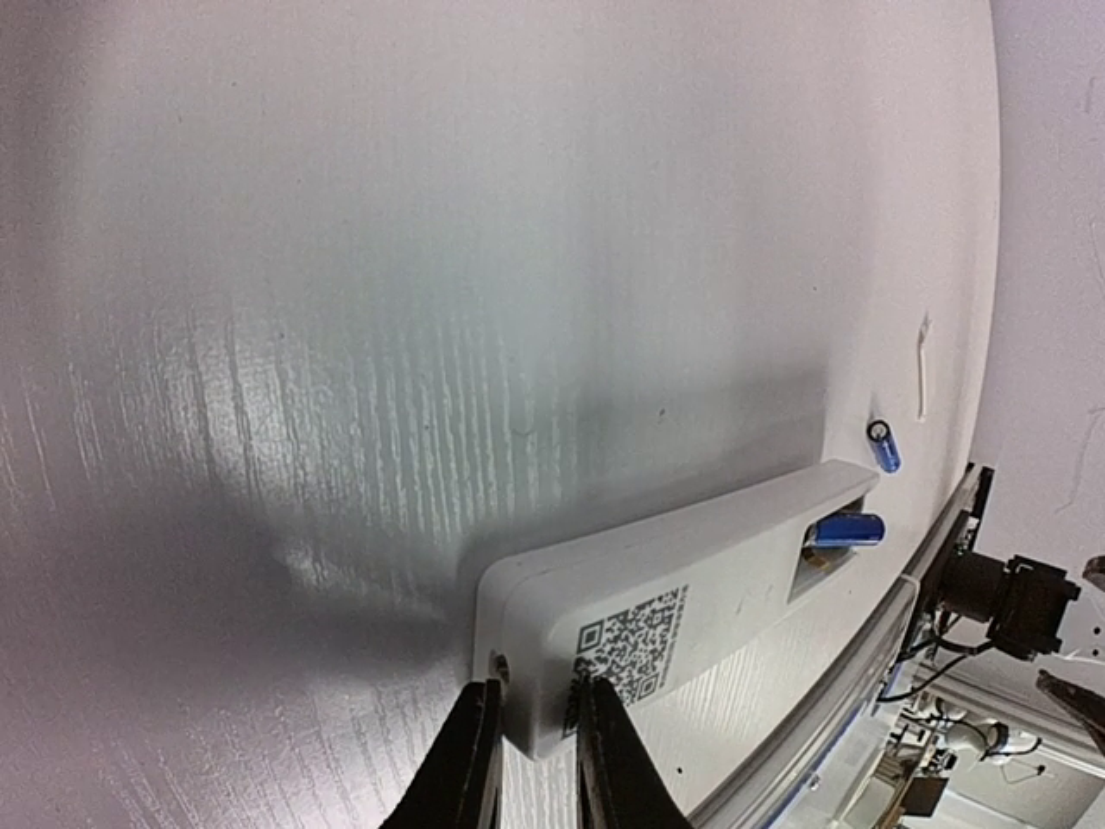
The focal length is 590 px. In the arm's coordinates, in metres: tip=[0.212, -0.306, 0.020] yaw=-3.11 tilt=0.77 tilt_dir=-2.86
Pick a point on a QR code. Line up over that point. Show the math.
QR code: pixel (627, 648)
Going straight down, the gripper lands at: (534, 708)
Gap right in the image ≈ 0.017 m
Gap up in the image ≈ 0.007 m
Image right, in the arm's axes = (cos(yaw), sin(yaw)) = (cos(-3.11), sin(-3.11)) = (-1.000, -0.032)
Image up, in the arm's axes = (-sin(yaw), cos(yaw)) = (0.032, -1.000)
Move = gap right · image right + gap up · image up = 0.017 · (-1.000, -0.032) + 0.007 · (0.032, -1.000) = (-0.017, -0.008) m
New position = tip + move = (0.212, -0.306) + (-0.017, -0.008) = (0.195, -0.314) m
Distance to move = √((-0.017)² + (-0.008)²) = 0.019 m
Lined up before moving (within 0.02 m)? 0.019 < 0.02, so yes
